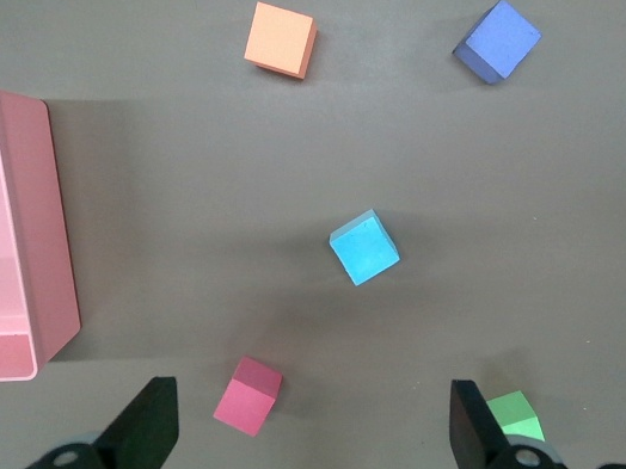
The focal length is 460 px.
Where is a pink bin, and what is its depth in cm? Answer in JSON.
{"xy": [0, 251], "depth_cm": 58.5}
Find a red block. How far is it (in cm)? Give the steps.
Position in the image: (247, 401)
Opposite edges: (228, 386), (271, 407)
Size in the image = sqrt((271 - 228)^2 + (407 - 386)^2) = 48 px
Physical size: about 5.8 cm
Distance = focal length * physical size / size in the image = 460 * 5.8 / 48 = 55.6 cm
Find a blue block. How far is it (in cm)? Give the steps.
Position in the image: (363, 246)
Opposite edges: (349, 222), (379, 272)
Size in the image = sqrt((379 - 349)^2 + (272 - 222)^2) = 58 px
Physical size: about 6.7 cm
Distance = focal length * physical size / size in the image = 460 * 6.7 / 58 = 53.1 cm
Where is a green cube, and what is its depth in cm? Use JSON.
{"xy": [513, 412], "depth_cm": 58.3}
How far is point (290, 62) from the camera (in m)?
0.486
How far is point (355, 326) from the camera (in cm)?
60.5
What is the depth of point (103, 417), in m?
0.630
